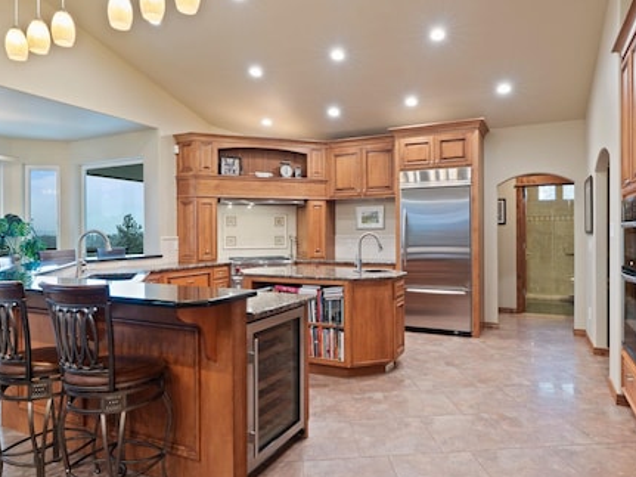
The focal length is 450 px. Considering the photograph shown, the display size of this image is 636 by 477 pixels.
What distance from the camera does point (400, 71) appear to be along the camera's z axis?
16.8ft

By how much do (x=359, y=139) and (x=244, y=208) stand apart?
2.06 metres

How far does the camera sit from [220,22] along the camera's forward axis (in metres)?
4.78

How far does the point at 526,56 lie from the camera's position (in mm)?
4601

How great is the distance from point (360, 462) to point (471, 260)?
3.48 meters

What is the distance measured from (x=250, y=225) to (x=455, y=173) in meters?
3.17

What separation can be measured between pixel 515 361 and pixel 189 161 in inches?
188

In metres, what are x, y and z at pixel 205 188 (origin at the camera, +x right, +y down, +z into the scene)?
(-1.54, -0.70, 6.33)

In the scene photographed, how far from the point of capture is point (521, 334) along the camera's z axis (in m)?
5.58

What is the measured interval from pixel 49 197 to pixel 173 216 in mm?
2283

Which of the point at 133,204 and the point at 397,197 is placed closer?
the point at 397,197

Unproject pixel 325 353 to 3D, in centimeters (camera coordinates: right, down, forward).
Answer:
(7, 105, 416)

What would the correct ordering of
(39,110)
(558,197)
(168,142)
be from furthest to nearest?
(558,197), (168,142), (39,110)

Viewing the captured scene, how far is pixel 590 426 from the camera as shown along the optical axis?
2935mm

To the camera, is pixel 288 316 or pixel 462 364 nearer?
pixel 288 316

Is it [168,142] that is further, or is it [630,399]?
[168,142]

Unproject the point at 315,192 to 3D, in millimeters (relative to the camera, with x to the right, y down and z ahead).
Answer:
(-36, -675, 6664)

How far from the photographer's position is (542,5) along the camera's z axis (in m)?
3.94

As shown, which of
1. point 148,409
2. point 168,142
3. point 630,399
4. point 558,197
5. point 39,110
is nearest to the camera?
point 148,409

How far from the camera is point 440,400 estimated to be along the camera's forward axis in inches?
136

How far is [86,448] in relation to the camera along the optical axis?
266 cm

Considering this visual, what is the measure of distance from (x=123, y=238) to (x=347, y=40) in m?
4.40

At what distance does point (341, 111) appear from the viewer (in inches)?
243
